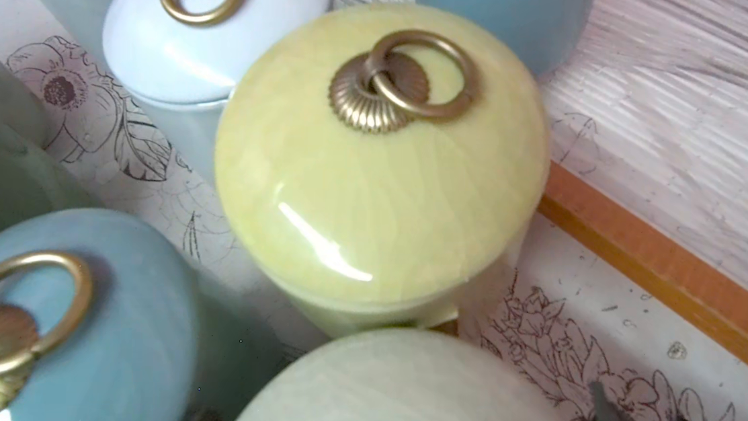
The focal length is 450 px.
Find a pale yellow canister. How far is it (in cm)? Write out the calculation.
Position in the image: (382, 181)
Opposite edges: (217, 185), (548, 150)
Size in pixels = √((548 − 217)² + (185 − 150)²) = 333 px
Real size ≈ 7.6 cm
Distance = focal length × real size ÷ size in pixels = 450 × 7.6 ÷ 333 = 10.3 cm
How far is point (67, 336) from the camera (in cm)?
8.5
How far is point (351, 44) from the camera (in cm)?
11.1
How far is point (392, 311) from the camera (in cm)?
9.4
